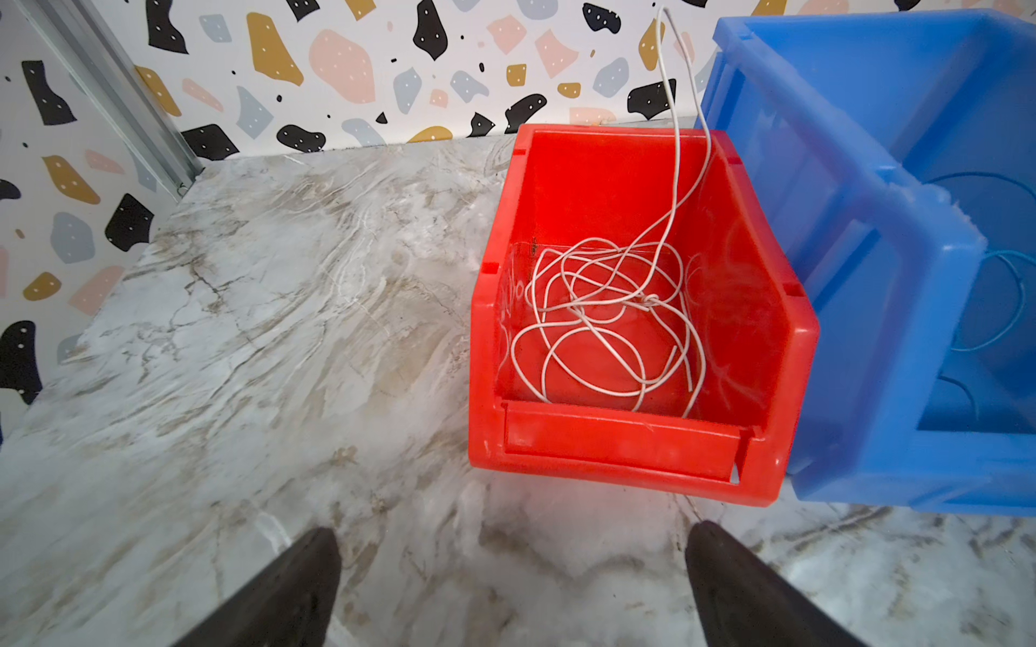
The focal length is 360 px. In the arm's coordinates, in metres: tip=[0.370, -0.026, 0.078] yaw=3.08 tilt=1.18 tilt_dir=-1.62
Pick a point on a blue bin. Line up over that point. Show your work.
Blue bin: at (901, 281)
Spot straight below the gripper: (516, 587)
Offset right in the picture ≈ 0.119 m
Offset up in the picture ≈ 0.059 m
Picture right, in the arm's axes = (cos(yaw), sin(yaw)) = (cos(3.08), sin(3.08)) = (-0.998, 0.062)
Picture up, in the arm's axes = (-sin(yaw), cos(yaw)) = (-0.062, -0.998)
Move = offset right × picture right + offset up × picture up = 0.119 × (-0.998, 0.062) + 0.059 × (-0.062, -0.998) = (-0.122, -0.052) m
New position = tip + move = (0.370, -0.026) + (-0.122, -0.052) = (0.248, -0.078) m
Length of the move = √((-0.122)² + (-0.052)²) = 0.133 m
Lined up to begin with (within 0.02 m)? 0.133 ≥ 0.02, so no
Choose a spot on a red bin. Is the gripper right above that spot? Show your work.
Red bin: at (588, 183)
Spot straight below the gripper: (516, 587)
Offset right in the picture ≈ 0.048 m
Offset up in the picture ≈ 0.195 m
Picture right, in the arm's axes = (cos(yaw), sin(yaw)) = (cos(3.08), sin(3.08)) = (-0.998, 0.062)
Picture up, in the arm's axes = (-sin(yaw), cos(yaw)) = (-0.062, -0.998)
Move = offset right × picture right + offset up × picture up = 0.048 × (-0.998, 0.062) + 0.195 × (-0.062, -0.998) = (-0.060, -0.192) m
New position = tip + move = (0.370, -0.026) + (-0.060, -0.192) = (0.310, -0.218) m
Length of the move = √((-0.060)² + (-0.192)²) = 0.201 m
Lined up (within 0.02 m)? 0.201 ≥ 0.02, so no
